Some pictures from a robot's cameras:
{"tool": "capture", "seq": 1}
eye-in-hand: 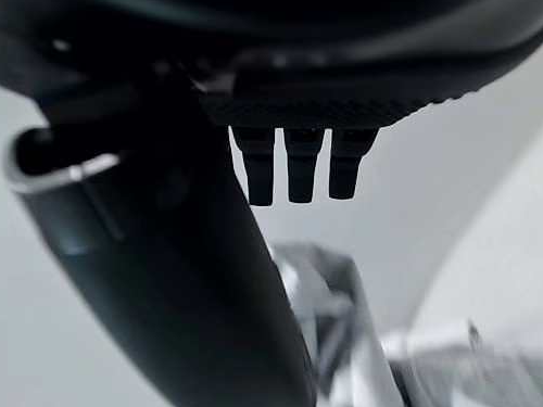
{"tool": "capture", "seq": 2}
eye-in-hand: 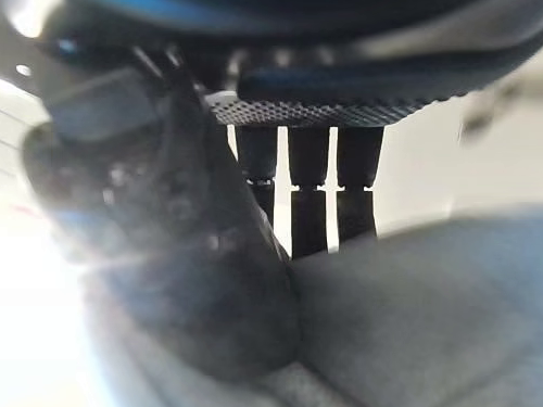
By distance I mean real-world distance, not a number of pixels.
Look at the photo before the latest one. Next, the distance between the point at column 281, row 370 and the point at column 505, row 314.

around 40.0cm

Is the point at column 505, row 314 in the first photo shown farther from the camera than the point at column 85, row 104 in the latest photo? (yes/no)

yes

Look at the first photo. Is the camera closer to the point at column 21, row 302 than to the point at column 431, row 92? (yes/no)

no

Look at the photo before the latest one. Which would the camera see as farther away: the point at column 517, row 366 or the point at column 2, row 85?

the point at column 517, row 366

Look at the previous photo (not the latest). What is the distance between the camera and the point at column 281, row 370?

around 6.6cm

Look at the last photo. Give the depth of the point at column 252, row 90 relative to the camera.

around 6.6cm

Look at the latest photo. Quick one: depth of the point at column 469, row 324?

around 6.6cm

